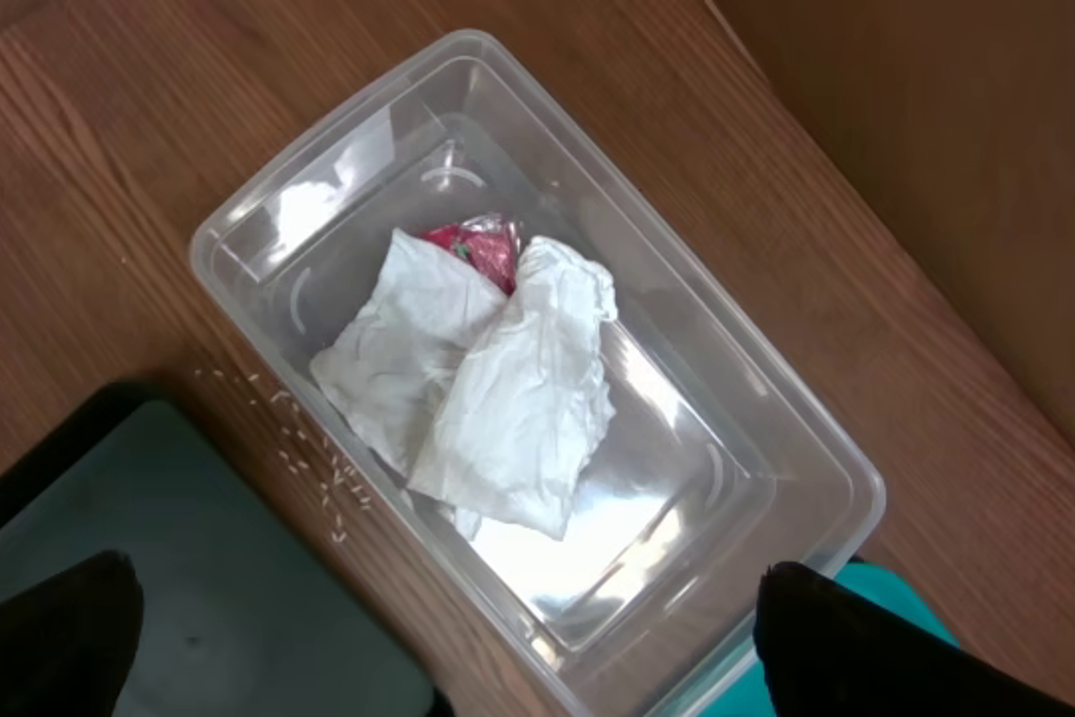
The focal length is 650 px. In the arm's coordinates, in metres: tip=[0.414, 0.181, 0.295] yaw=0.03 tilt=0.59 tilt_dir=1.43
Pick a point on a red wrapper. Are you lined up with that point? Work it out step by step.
Red wrapper: pixel (482, 239)
Going straight down, the gripper lands at: (399, 483)
Offset right in the image ≈ 0.048 m
Offset up in the image ≈ 0.140 m
Image right, in the arm's axes = (cos(yaw), sin(yaw)) = (cos(0.03), sin(0.03)) = (1.000, 0.030)
Image up, in the arm's axes = (-sin(yaw), cos(yaw)) = (-0.030, 1.000)
Move = offset right * image right + offset up * image up = 0.048 * (1.000, 0.030) + 0.140 * (-0.030, 1.000) = (0.044, 0.141) m
Goal = tip + move = (0.414, 0.181) + (0.044, 0.141) = (0.458, 0.322) m
Length of the move = sqrt(0.044^2 + 0.141^2) = 0.148 m
Lined up (within 0.02 m)? 0.148 >= 0.02, so no
